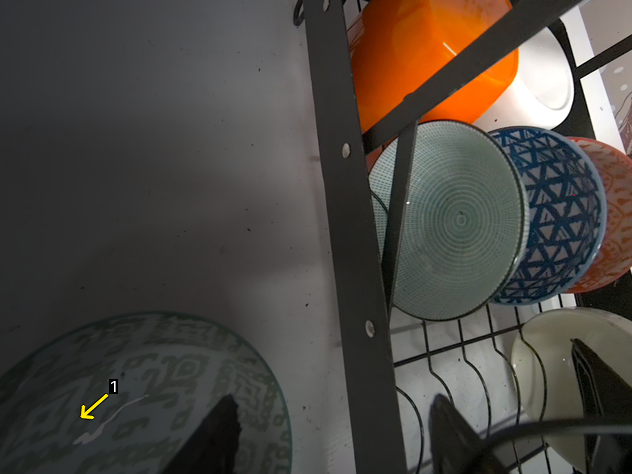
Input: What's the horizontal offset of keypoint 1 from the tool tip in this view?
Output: left: 11.2 centimetres
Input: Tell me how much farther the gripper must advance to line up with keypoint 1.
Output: 3.1 centimetres
